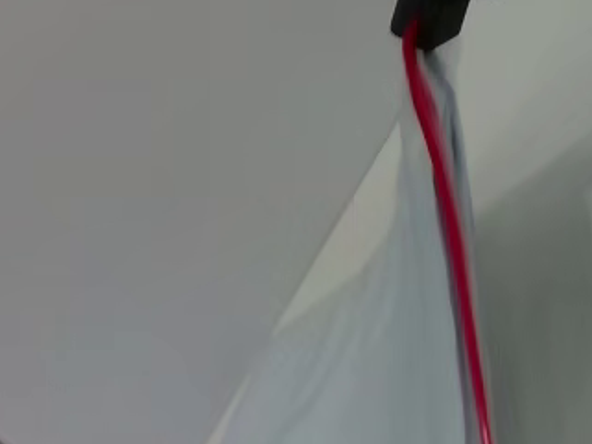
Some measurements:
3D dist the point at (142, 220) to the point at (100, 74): 8 centimetres.
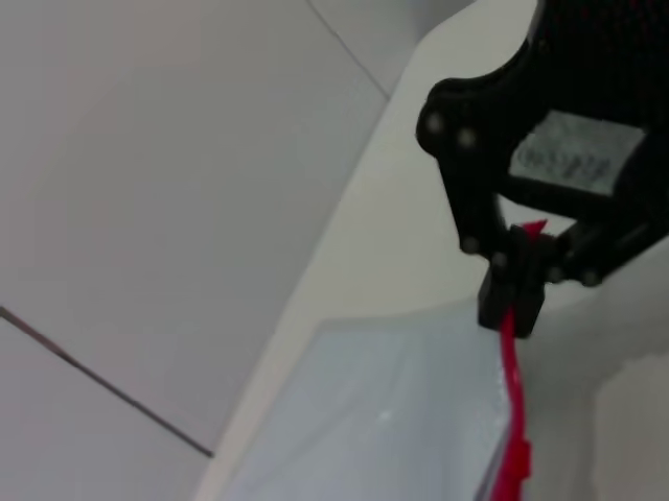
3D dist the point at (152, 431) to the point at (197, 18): 32 centimetres.
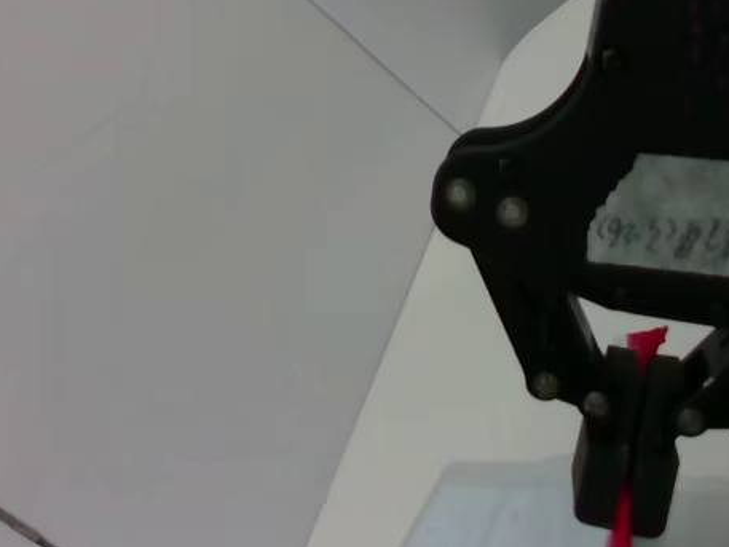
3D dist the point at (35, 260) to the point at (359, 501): 20 centimetres.
